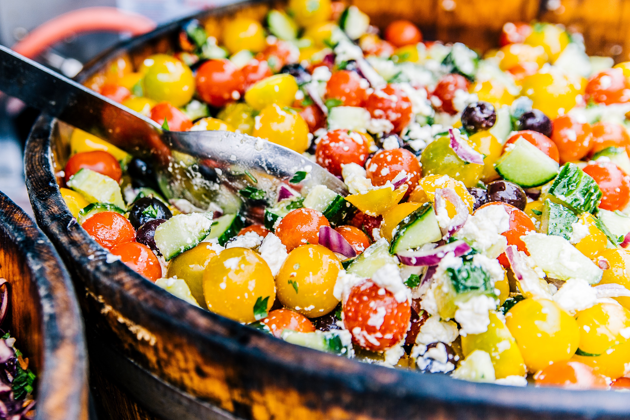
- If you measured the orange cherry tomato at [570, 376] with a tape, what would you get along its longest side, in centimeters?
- 2.4 centimeters.
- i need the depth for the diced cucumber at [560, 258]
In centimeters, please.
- 28.2 centimeters.
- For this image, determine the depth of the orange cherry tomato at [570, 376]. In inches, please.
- 9.6 inches.
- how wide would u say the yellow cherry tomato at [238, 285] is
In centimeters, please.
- 2.8 centimeters.
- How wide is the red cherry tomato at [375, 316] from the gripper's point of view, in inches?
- 1.0 inches.
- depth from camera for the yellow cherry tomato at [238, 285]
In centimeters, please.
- 26.5 centimeters.
